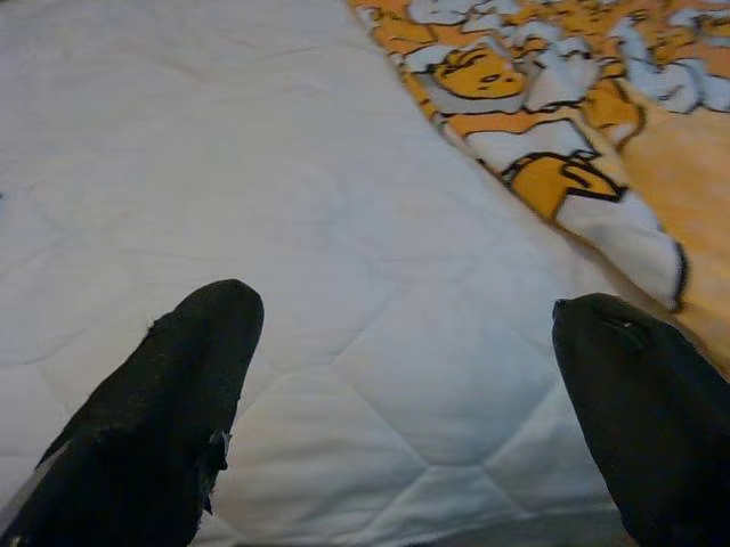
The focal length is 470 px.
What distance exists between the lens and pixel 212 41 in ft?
2.344

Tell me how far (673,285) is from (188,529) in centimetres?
31.3

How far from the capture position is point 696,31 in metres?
0.662

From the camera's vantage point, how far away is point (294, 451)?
29.1 centimetres

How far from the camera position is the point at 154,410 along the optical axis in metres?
0.061

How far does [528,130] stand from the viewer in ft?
1.411

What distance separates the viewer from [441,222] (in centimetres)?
38.7

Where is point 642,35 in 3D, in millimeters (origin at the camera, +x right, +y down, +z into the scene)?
(363, -318, 616)

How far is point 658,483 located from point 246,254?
33.3 centimetres

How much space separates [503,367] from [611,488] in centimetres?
23.9

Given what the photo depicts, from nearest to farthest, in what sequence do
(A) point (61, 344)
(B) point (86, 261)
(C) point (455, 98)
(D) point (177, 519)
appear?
1. (D) point (177, 519)
2. (A) point (61, 344)
3. (B) point (86, 261)
4. (C) point (455, 98)

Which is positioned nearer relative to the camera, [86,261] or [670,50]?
[86,261]

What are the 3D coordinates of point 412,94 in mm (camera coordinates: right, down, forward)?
(51, -216, 555)

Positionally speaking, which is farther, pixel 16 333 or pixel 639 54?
pixel 639 54

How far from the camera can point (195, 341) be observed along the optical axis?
73 millimetres

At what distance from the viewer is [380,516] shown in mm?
302

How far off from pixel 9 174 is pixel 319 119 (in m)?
0.313

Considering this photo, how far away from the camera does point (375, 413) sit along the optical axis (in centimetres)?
29.7

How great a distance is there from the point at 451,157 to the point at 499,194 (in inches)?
2.88

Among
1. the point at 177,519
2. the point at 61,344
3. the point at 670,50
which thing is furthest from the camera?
the point at 670,50

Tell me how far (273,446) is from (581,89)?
45.0cm

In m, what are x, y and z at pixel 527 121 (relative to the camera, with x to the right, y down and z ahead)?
(0.152, -0.148, 0.448)

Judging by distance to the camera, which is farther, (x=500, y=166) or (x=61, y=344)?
(x=500, y=166)
